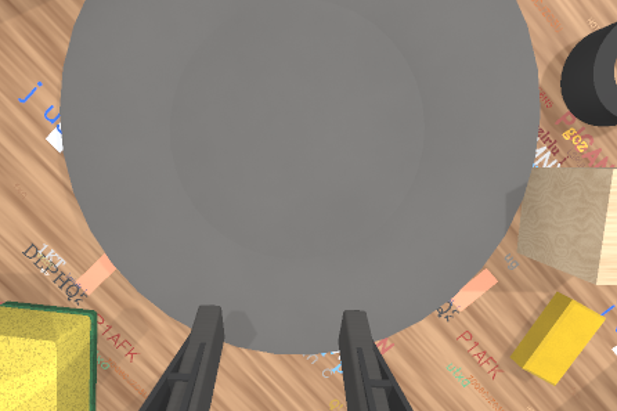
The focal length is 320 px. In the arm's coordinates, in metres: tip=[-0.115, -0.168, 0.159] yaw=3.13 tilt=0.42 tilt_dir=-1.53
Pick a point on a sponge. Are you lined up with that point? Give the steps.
Sponge: at (21, 395)
Spot straight below the gripper: (286, 262)
Error right in the image ≈ -0.132 m
Error up in the image ≈ -0.066 m
Image right, in the arm's axes = (cos(yaw), sin(yaw)) = (cos(3.13), sin(3.13)) = (-1.000, 0.012)
Image up, in the arm's axes = (-sin(yaw), cos(yaw)) = (-0.012, -1.000)
Move = error right × image right + error up × image up = -0.132 × (-1.000, 0.012) + (-0.066) × (-0.012, -1.000) = (0.133, 0.064) m
New position = tip + move = (-0.115, -0.168) + (0.133, 0.064) = (0.018, -0.104) m
Distance to move = √(0.133² + 0.064²) = 0.148 m
Lined up (within 0.02 m)? 0.148 ≥ 0.02, so no
